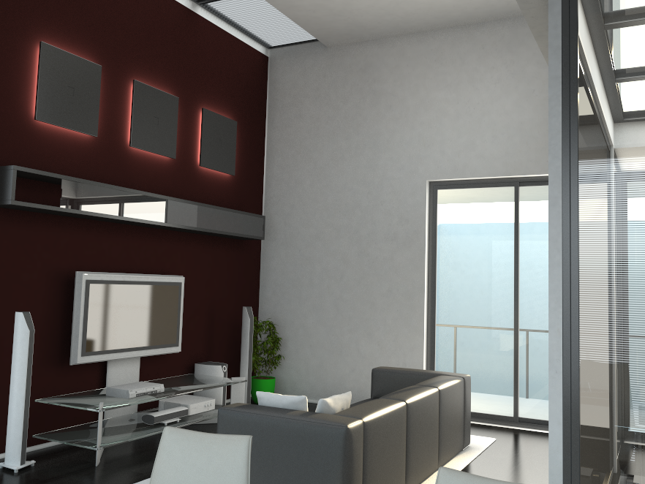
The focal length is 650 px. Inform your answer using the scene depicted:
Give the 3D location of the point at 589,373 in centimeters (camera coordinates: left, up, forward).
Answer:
(-100, -49, 246)

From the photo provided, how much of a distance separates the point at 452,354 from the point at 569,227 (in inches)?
200

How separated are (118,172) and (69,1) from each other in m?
1.61

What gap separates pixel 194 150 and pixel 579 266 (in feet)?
18.1

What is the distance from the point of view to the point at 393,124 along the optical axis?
7.81 metres

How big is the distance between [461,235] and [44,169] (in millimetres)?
4450

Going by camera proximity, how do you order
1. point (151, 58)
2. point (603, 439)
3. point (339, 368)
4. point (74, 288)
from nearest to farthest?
point (603, 439), point (74, 288), point (151, 58), point (339, 368)

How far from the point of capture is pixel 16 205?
4913 millimetres

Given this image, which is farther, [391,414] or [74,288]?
[74,288]

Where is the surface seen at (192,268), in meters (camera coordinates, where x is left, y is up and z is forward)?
(1.46, -0.30, 7.28)

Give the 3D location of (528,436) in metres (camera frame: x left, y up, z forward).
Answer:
(-2.07, -1.95, 6.59)

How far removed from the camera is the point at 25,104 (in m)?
5.33

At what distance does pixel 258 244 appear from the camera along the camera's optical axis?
8490 millimetres

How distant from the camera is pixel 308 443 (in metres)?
3.77

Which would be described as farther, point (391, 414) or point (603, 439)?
point (391, 414)

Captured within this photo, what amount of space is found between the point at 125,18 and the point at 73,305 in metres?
2.86

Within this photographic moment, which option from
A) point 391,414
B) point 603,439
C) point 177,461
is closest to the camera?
point 177,461

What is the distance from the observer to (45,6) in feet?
18.1

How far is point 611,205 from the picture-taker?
8.08ft

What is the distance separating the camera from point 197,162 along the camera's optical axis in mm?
7364

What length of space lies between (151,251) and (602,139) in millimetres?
5088

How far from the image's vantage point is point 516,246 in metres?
7.15

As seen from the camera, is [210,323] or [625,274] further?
[210,323]
